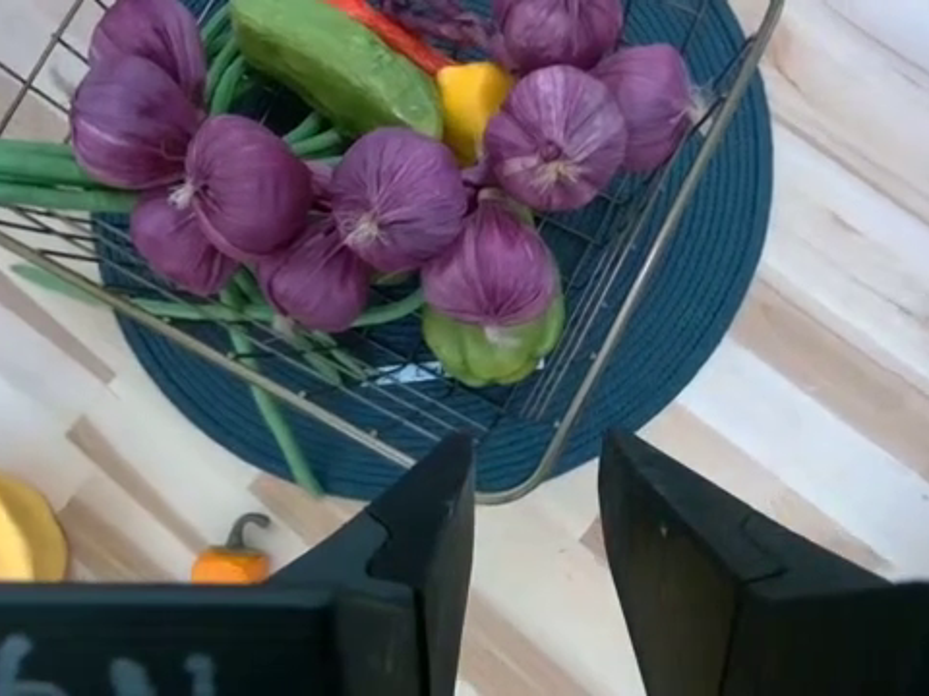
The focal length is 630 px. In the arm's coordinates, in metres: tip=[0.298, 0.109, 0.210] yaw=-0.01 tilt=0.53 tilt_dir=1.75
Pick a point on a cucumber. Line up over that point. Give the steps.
Cucumber: at (337, 68)
Spot straight below the gripper: (540, 453)
Error right in the image ≈ -0.087 m
Error up in the image ≈ 0.167 m
Image right, in the arm's axes = (cos(yaw), sin(yaw)) = (cos(-0.01), sin(-0.01)) = (1.000, -0.010)
Image up, in the arm's axes = (-sin(yaw), cos(yaw)) = (0.010, 1.000)
Move = error right × image right + error up × image up = -0.087 × (1.000, -0.010) + 0.167 × (0.010, 1.000) = (-0.085, 0.168) m
Goal = tip + move = (0.298, 0.109) + (-0.085, 0.168) = (0.213, 0.277) m
Length of the move = √((-0.085)² + 0.168²) = 0.188 m
Lined up already (within 0.02 m)? 0.188 ≥ 0.02, so no
